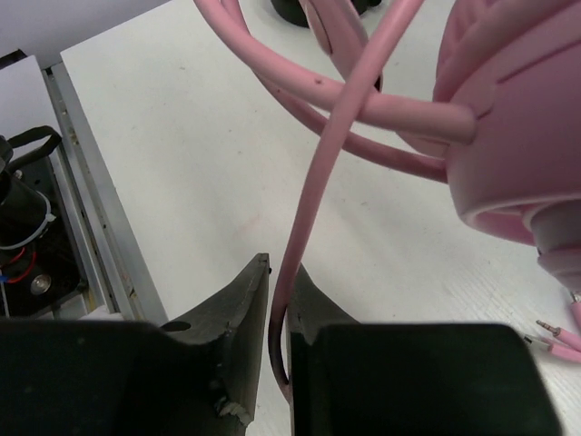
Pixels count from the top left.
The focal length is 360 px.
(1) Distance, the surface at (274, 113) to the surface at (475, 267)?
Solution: ~25.7 cm
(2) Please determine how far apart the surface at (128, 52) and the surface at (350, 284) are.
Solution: ~44.0 cm
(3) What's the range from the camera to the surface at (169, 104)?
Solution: ~42.8 cm
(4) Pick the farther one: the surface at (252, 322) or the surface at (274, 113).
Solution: the surface at (274, 113)
